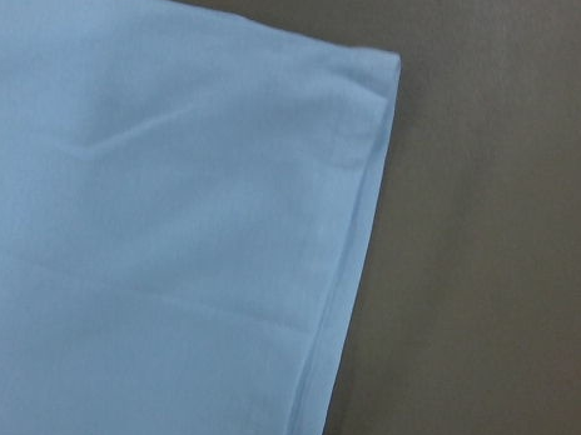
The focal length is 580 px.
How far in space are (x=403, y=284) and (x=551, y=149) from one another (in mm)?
92

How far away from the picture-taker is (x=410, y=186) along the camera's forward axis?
267 mm

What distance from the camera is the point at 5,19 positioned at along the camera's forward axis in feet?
0.894

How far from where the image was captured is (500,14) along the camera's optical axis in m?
0.274

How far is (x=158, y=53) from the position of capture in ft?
0.872

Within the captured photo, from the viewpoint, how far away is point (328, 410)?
26.4 centimetres

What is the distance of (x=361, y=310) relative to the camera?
10.44 inches

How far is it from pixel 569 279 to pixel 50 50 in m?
0.262

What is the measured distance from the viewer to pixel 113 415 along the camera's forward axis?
0.262m

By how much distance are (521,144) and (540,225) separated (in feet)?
0.125

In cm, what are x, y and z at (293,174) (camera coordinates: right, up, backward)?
(0.1, 2.0, -26.5)

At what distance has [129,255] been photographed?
264mm

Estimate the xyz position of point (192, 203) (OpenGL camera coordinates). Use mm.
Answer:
(-45, 7, -264)

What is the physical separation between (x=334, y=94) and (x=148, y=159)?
9.1 centimetres

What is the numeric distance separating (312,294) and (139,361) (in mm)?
84

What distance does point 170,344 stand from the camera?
10.35 inches

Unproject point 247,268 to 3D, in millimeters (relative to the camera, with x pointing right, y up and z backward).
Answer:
(-20, -23, -264)

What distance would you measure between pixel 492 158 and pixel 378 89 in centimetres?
6.1
